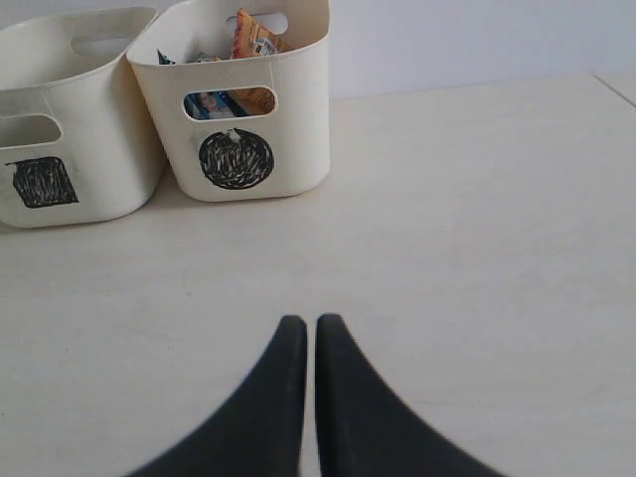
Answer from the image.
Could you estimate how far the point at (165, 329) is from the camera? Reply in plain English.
36.1 centimeters from the camera.
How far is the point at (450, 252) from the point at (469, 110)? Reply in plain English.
They're about 26.7 centimeters apart.
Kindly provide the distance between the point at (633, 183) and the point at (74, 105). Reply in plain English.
Straight line: 48.8 centimeters.
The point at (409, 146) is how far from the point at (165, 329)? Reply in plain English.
I get 32.3 centimeters.
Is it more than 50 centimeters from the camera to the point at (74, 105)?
No
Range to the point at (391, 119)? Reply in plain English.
Somewhere near 60.1 centimeters.
